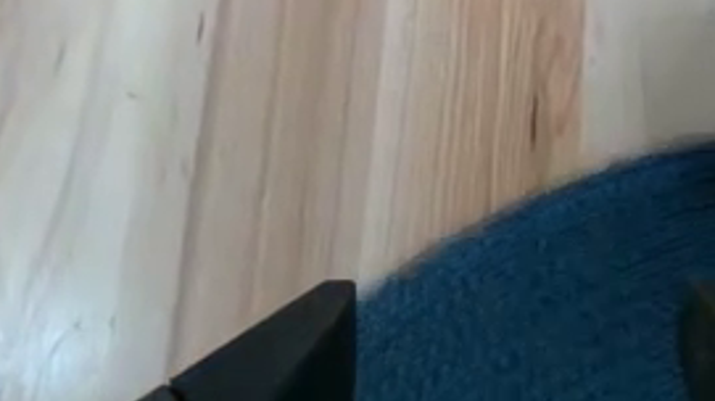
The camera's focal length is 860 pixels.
Give me the range from the camera to the point at (676, 394). Use a full sentence. -> The camera sees the point at (676, 394) at a depth of 16.6 centimetres.
Would you say the point at (270, 164) lies more than 10 centimetres from where the camera is? -> Yes.
What is the Euclidean distance between the point at (270, 164) and the point at (658, 254)? Use a full sentence. -> The 3D distance between the point at (270, 164) and the point at (658, 254) comes to 8.1 centimetres.
Report the depth value at the point at (652, 14). Use a full sentence. -> Seen from the camera, the point at (652, 14) lies at a depth of 18.7 centimetres.
How far into the scene is the point at (117, 259), counting from the camera? Use a full sentence. -> The point at (117, 259) appears at a camera distance of 16.4 centimetres.
